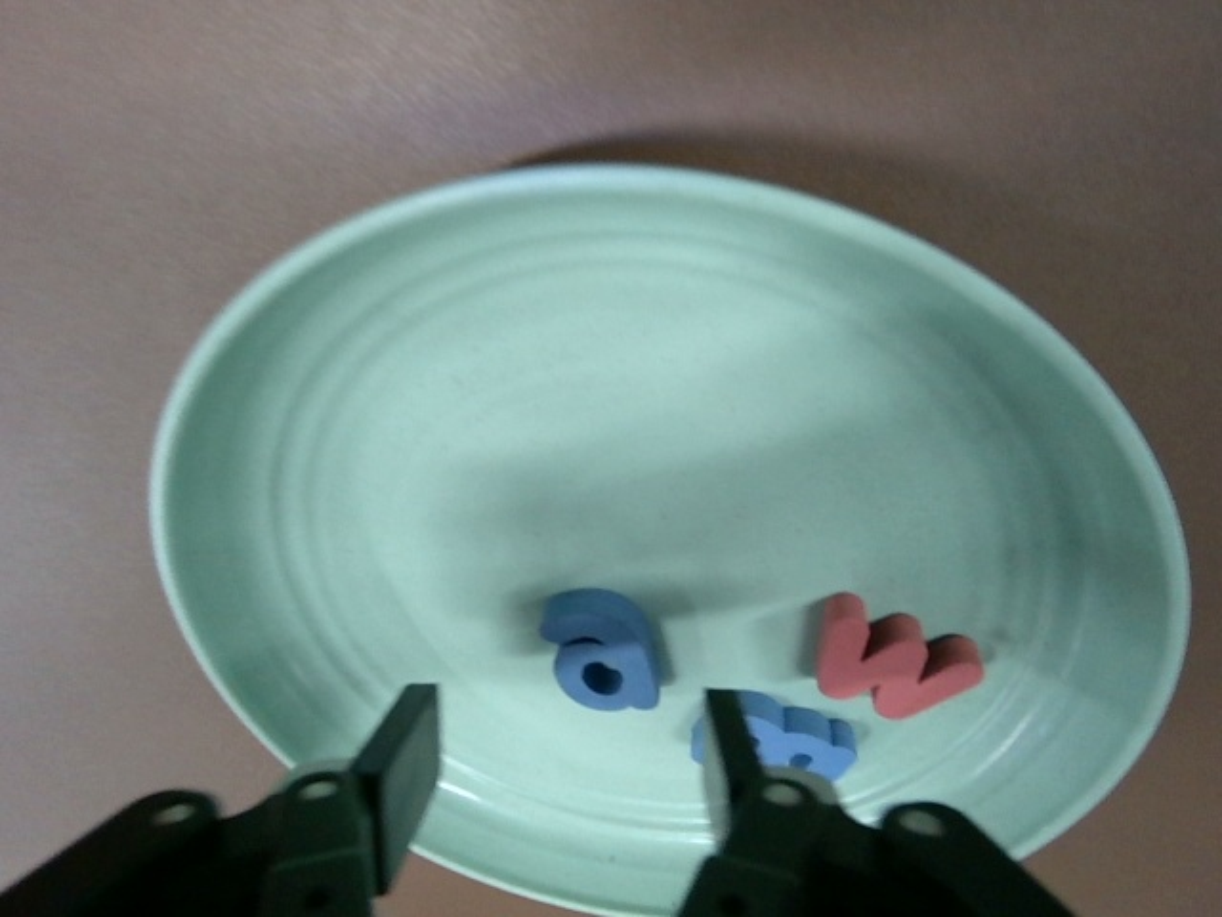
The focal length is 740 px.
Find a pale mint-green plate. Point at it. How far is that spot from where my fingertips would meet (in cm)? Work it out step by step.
Where the fingertips would meet: at (570, 746), depth ~ 16.4 cm
Pale mint-green plate: at (382, 440), depth ~ 15.8 cm
Forward = object depth - fingertip depth = 15.8 - 16.4 = -0.6 cm
Right of the fingertips ~ -4.0 cm
Down from the fingertips ~ -6.8 cm
Total distance = sqrt(forward**2 + right**2 + down**2) = sqrt((-0.6)**2 + (-4.0)**2 + (-6.8)**2) = 7.9 cm
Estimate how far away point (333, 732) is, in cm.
19.7
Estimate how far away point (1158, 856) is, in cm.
20.0
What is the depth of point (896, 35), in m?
0.108
